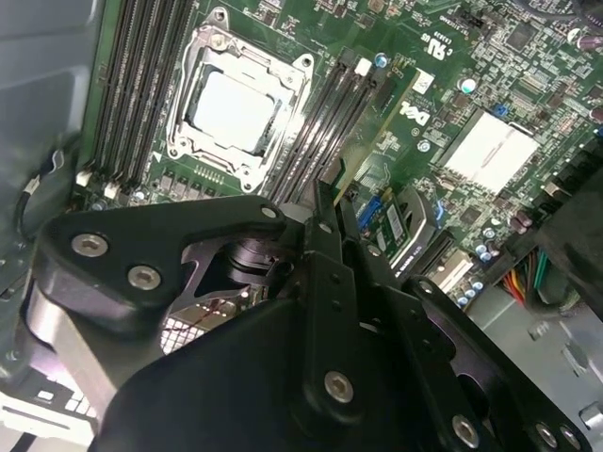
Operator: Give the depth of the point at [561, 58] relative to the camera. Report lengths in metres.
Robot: That's 0.215 m.
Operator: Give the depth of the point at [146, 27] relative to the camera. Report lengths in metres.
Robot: That's 0.218 m.
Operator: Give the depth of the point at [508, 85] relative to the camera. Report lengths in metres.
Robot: That's 0.225 m.
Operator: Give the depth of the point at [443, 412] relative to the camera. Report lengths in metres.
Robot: That's 0.068 m.
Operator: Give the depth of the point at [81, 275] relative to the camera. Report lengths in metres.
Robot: That's 0.067 m.
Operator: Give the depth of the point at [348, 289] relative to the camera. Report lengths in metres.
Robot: That's 0.095 m.
